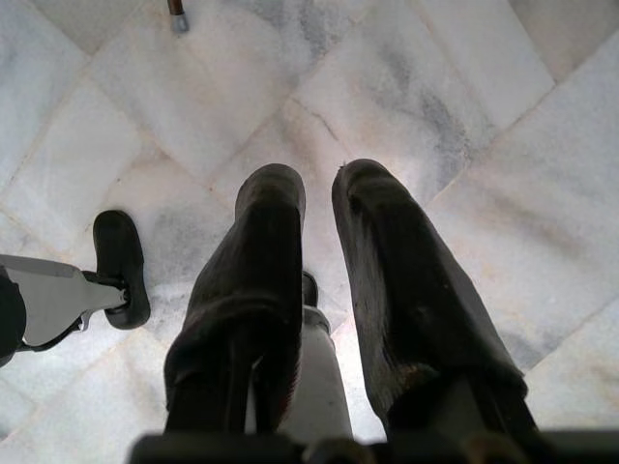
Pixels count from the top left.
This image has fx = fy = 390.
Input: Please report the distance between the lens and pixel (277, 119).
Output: around 61 cm
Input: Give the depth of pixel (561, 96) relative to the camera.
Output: around 61 cm
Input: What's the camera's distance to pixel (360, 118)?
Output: around 61 cm
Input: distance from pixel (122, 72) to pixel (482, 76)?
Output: around 57 cm
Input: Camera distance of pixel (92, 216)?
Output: around 62 cm
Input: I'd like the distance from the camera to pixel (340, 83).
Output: around 61 cm
